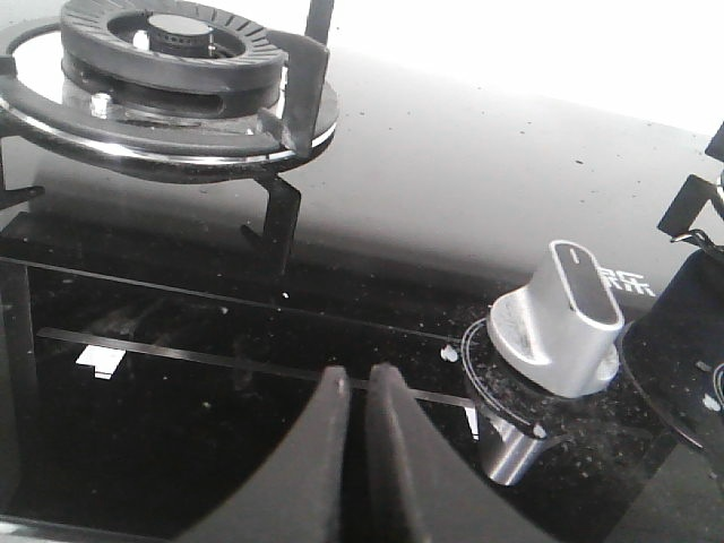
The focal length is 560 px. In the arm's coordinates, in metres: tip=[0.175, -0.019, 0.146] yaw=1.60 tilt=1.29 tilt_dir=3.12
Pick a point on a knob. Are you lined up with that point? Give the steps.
Knob: pixel (557, 321)
Spot straight below the gripper: (328, 498)
Offset right in the image ≈ 0.062 m
Offset up in the image ≈ 0.047 m
Image right, in the arm's axes = (cos(yaw), sin(yaw)) = (cos(1.60), sin(1.60)) = (-0.029, 1.000)
Image up, in the arm's axes = (-sin(yaw), cos(yaw)) = (-1.000, -0.029)
Move = offset right * image right + offset up * image up = 0.062 * (-0.029, 1.000) + 0.047 * (-1.000, -0.029) = (-0.049, 0.061) m
New position = tip + move = (0.175, -0.019) + (-0.049, 0.061) = (0.126, 0.042) m
Length of the move = sqrt((-0.049)^2 + 0.061^2) = 0.078 m
Lined up (within 0.02 m)? 0.078 >= 0.02, so no
